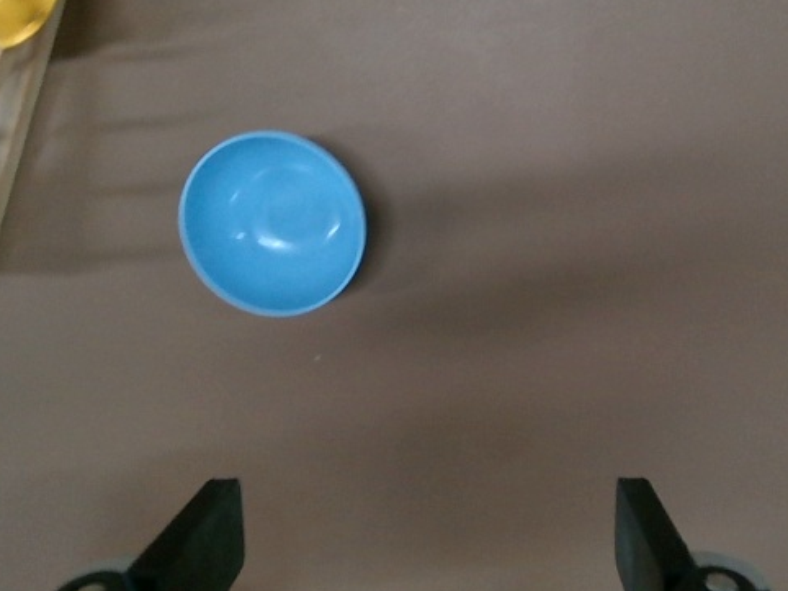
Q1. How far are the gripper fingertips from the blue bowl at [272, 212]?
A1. I estimate 36.5 centimetres.

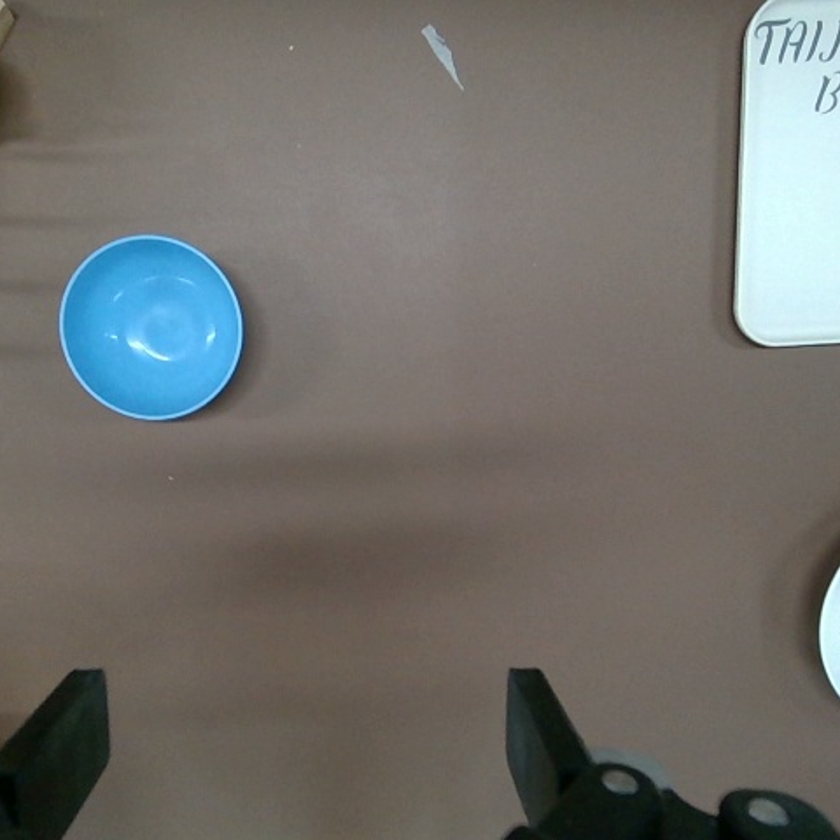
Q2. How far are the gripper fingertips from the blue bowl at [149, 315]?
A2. I estimate 42.0 centimetres.

